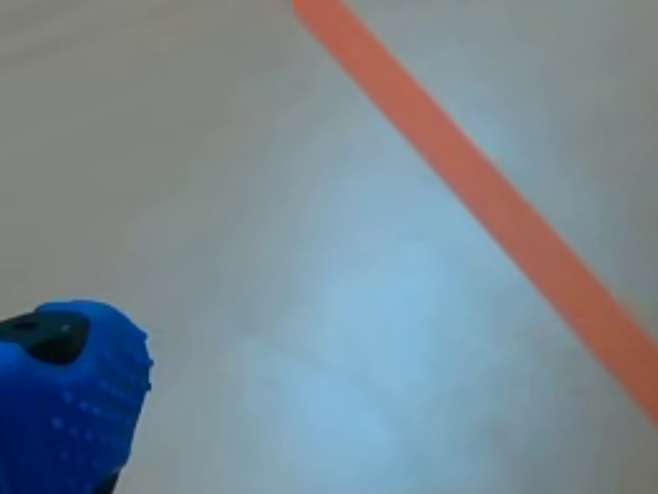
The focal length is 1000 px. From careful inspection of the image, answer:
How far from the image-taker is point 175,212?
332 millimetres

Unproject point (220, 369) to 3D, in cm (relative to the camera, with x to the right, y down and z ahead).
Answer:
(-3.2, 3.7, 30.1)

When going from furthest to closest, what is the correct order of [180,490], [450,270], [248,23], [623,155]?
[248,23], [623,155], [450,270], [180,490]

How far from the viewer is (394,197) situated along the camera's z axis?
0.334 m

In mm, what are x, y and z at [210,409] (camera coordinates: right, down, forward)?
(-34, 48, 294)

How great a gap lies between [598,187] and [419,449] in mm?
115

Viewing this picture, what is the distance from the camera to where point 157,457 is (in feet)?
0.938

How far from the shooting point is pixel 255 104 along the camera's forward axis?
1.170ft

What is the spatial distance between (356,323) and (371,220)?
3.9 cm

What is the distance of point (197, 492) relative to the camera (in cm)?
28.0

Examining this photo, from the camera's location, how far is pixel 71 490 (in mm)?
101

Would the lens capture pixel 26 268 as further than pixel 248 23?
No

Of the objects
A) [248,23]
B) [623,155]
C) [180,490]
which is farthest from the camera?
[248,23]

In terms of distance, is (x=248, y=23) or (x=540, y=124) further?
(x=248, y=23)

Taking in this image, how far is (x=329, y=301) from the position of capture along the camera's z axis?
0.313 metres

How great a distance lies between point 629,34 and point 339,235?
0.145 m

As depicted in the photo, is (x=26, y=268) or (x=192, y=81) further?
(x=192, y=81)

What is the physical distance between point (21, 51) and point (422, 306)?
173 mm

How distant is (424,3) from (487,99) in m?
0.052

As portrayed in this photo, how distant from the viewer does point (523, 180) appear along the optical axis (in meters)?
0.338

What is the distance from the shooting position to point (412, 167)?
1.119 ft

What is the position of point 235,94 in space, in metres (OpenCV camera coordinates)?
(-0.032, -0.053, 0.360)

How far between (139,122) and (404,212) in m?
0.097
